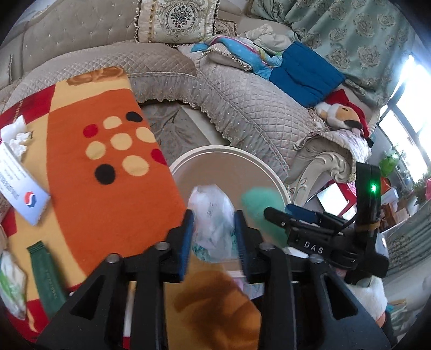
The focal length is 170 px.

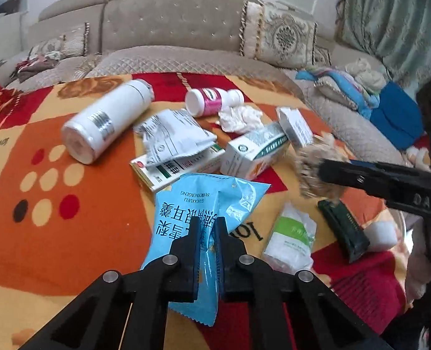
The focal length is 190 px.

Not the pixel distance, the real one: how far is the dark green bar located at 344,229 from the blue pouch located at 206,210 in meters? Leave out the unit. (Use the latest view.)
0.181

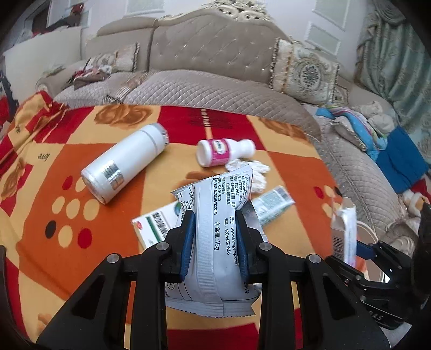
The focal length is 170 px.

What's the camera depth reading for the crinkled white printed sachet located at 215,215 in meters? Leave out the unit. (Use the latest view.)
0.110

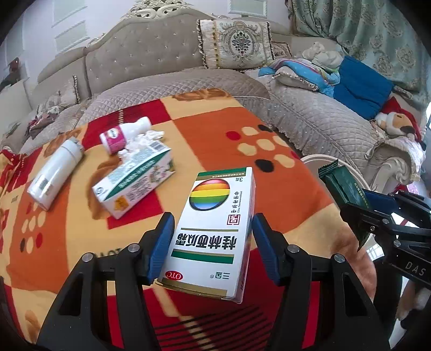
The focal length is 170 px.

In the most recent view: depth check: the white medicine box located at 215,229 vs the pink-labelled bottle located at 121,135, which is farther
pink-labelled bottle

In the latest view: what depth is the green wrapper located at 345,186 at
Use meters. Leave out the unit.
0.124

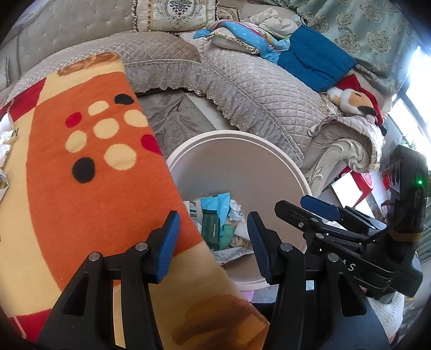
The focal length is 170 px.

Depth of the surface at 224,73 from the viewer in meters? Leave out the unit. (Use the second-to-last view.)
1.053

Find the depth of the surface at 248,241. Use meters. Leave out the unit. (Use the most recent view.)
0.399

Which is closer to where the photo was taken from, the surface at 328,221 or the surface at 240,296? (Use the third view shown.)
surface at 240,296

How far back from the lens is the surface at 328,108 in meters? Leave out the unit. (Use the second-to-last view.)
0.680

